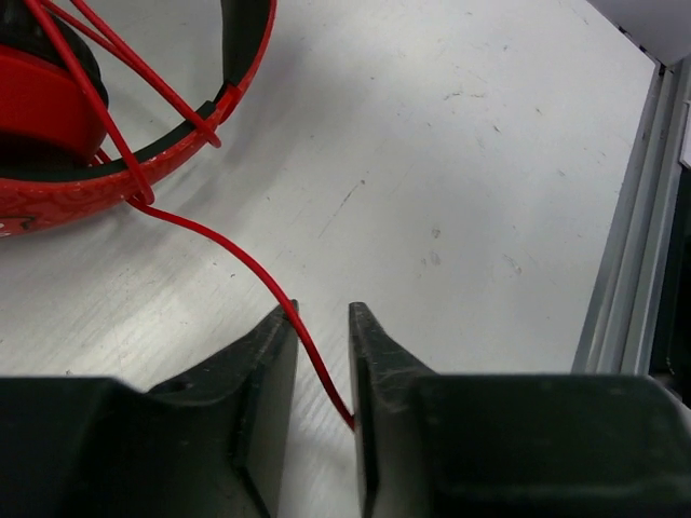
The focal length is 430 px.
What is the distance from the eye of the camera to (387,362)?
0.09 meters

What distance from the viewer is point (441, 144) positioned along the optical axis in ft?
0.83

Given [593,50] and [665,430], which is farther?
[593,50]

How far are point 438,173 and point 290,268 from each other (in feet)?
0.36

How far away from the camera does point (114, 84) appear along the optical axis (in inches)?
7.40

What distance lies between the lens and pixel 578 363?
0.24 m

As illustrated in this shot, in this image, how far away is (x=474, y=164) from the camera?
0.848 ft

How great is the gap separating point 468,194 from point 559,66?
177mm

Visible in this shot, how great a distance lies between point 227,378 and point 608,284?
11.33 inches

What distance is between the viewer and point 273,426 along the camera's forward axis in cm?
10.6

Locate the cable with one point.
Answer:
(232, 251)

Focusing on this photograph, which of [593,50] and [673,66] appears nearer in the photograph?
[593,50]

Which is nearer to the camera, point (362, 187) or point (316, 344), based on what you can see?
point (316, 344)

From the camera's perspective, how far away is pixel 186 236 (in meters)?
0.18

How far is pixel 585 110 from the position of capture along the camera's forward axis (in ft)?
1.07

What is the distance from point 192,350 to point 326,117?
0.14 metres

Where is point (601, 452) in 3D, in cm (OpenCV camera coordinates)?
(2.0, 1.4, 3.1)

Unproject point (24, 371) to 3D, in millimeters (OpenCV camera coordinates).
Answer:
(-106, 37, 142)
